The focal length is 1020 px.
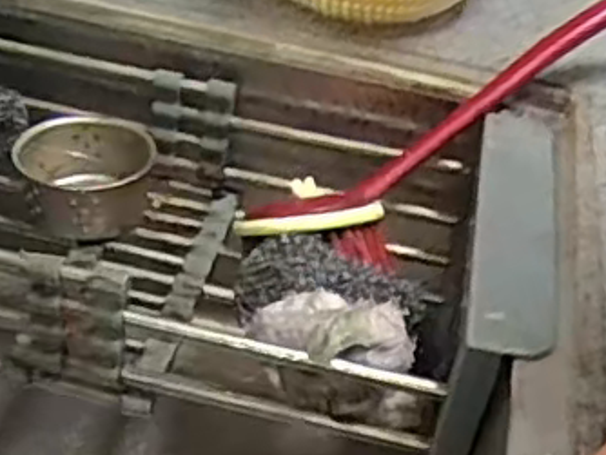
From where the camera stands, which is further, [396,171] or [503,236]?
[396,171]

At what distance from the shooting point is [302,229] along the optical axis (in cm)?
49.7

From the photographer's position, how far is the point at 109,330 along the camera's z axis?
42.6cm

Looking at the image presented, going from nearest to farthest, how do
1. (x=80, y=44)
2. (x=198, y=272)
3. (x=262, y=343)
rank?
1. (x=262, y=343)
2. (x=198, y=272)
3. (x=80, y=44)

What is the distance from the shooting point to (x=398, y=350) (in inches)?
16.95

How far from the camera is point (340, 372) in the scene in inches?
16.51

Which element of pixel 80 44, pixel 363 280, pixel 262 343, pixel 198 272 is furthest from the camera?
pixel 80 44

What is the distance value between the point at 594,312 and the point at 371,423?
0.335 ft

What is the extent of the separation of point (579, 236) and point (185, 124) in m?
0.223

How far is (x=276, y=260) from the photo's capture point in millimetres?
476

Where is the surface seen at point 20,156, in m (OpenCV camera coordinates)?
(-0.153, -0.039, 0.553)

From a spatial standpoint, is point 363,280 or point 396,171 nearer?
point 363,280

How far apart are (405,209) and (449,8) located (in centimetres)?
13.0

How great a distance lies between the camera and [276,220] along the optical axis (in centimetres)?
50.1

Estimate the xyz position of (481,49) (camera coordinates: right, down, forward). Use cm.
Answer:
(10.2, -10.1, 61.0)

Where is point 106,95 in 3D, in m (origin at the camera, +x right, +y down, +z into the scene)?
(-0.116, -0.078, 0.609)

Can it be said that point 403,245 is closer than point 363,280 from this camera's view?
No

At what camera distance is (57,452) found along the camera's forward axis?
0.557 meters

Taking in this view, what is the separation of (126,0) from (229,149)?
108 mm

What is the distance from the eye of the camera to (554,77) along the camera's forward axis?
0.582m

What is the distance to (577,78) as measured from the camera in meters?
0.592

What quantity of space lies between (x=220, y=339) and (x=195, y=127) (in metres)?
0.181

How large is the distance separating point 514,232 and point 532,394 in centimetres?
10.0
